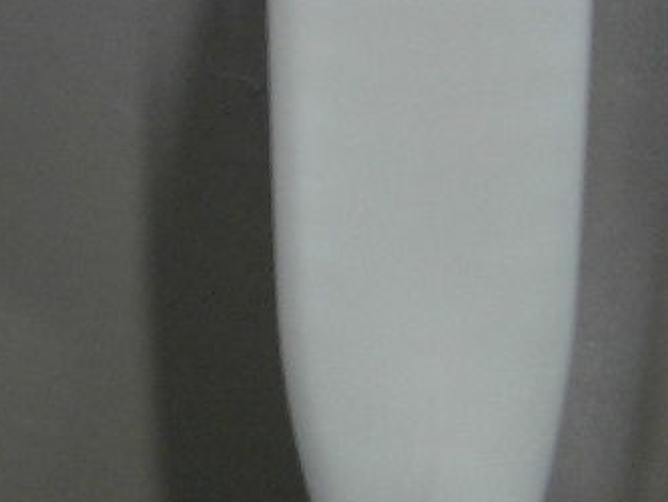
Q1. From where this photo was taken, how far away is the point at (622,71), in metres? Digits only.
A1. 0.222

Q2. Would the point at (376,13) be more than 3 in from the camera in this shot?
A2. Yes

